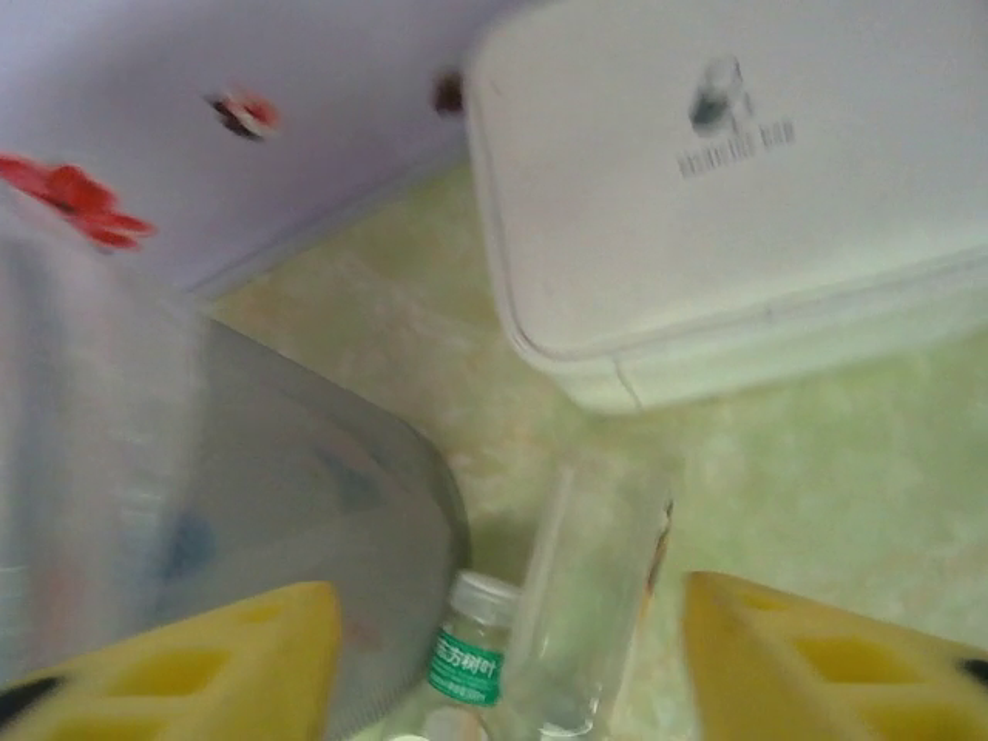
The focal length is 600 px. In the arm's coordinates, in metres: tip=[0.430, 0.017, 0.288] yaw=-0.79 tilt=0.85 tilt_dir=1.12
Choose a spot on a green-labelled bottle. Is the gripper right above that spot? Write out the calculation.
Green-labelled bottle: at (470, 656)
Spot straight below the gripper: (683, 592)
Gap right in the image: about -0.104 m
Gap up in the image: about -0.028 m
Image right, in the arm's axes = (cos(yaw), sin(yaw)) = (cos(-0.79), sin(-0.79)) = (0.704, -0.710)
Image up, in the arm's axes = (-sin(yaw), cos(yaw)) = (0.710, 0.704)
Move = gap right * image right + gap up * image up = -0.104 * (0.704, -0.710) + (-0.028) * (0.710, 0.704) = (-0.093, 0.054) m
Target = tip + move = (0.430, 0.017) + (-0.093, 0.054) = (0.337, 0.071) m
Length of the move = sqrt((-0.093)^2 + 0.054^2) = 0.108 m
Lined up (within 0.02 m)? 0.108 >= 0.02, so no
